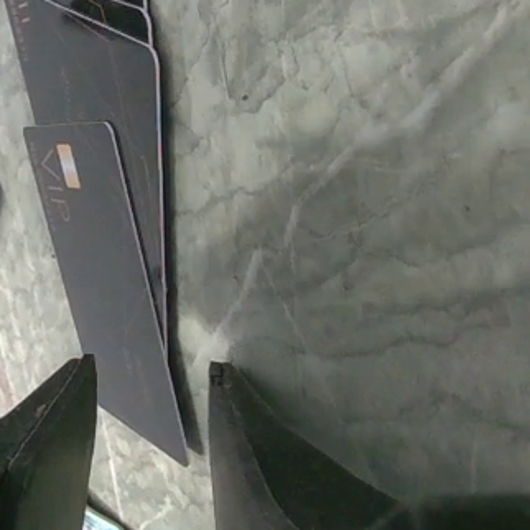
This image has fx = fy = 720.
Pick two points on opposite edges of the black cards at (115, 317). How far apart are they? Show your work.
True span ~ 8.8 cm
Opposite edges: (67, 125), (146, 440)
Apparent span = sqrt((146 - 67)**2 + (440 - 125)**2) = 325 px
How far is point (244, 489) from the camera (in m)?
0.083
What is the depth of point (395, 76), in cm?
8.8
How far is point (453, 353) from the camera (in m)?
0.096
